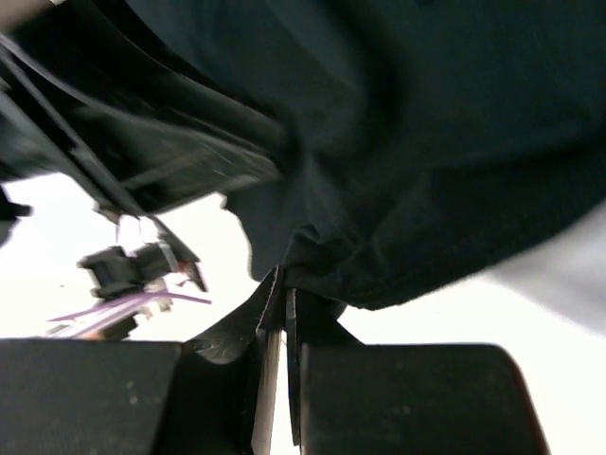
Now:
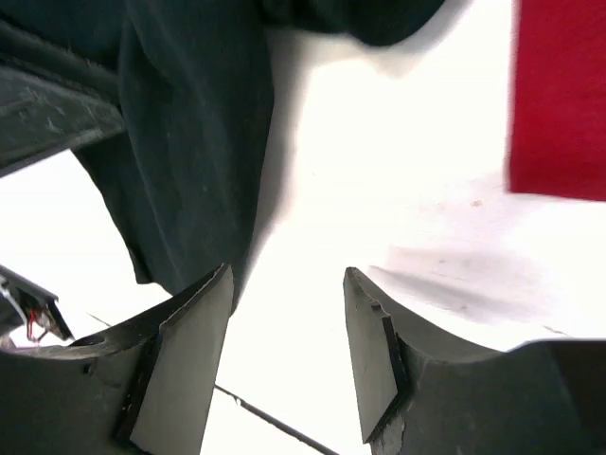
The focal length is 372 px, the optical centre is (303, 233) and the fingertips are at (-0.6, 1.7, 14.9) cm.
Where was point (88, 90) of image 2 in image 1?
[251, 146]
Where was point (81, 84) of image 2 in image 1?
[247, 141]
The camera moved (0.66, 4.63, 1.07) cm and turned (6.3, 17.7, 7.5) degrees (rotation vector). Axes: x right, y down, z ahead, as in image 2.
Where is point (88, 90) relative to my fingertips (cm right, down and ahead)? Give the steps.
Match in image 1: (251, 146)
Lens distortion: small
With the camera's turn undone = (251, 146) rotated by (-6.3, -17.7, -7.5) degrees = (117, 198)
Shift in y = 198 − 90 = 108 px
Pixels from centre = 198 − 233 = -35 px
Depth = (focal length × move down − pixels from centre × move ahead) ÷ shift = (372 × 4.63 − (-35) × 1.07) ÷ 108 = (1722.36 − (-37.45)) ÷ 108 = 1759.81 ÷ 108 = 16.3 cm
Right of the camera = (x − centre x) × depth ÷ focal length = (88 − 303) × 16.3 ÷ 372 = -9.4 cm
Down from the camera = (y − centre y) × depth ÷ focal length = (90 − 233) × 16.3 ÷ 372 = -6.3 cm
Offset = (right, down, depth) − fingertips = (-9.4, -6.3, 16.3) − (-0.6, 1.7, 14.9) = (-8.8, -8.0, 1.4) cm
Between the fingers? no
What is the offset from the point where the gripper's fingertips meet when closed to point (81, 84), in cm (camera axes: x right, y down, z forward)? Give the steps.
Match in image 1: (247, 141)
Lens distortion: small
With the camera's turn undone = (247, 141) rotated by (-6.3, -17.7, -7.5) degrees = (112, 193)
Shift in y = 193 − 84 = 109 px
Pixels from centre = 193 − 233 = -40 px
Depth = (focal length × move down − pixels from centre × move ahead) ÷ shift = (372 × 4.63 − (-40) × 1.07) ÷ 109 = (1722.36 − (-42.8)) ÷ 109 = 1765.16 ÷ 109 = 16.2 cm
Right of the camera = (x − centre x) × depth ÷ focal length = (81 − 303) × 16.2 ÷ 372 = -9.7 cm
Down from the camera = (y − centre y) × depth ÷ focal length = (84 − 233) × 16.2 ÷ 372 = -6.5 cm
Offset = (right, down, depth) − fingertips = (-9.7, -6.5, 16.2) − (-0.6, 1.7, 14.9) = (-9.1, -8.2, 1.3) cm
Between the fingers? no
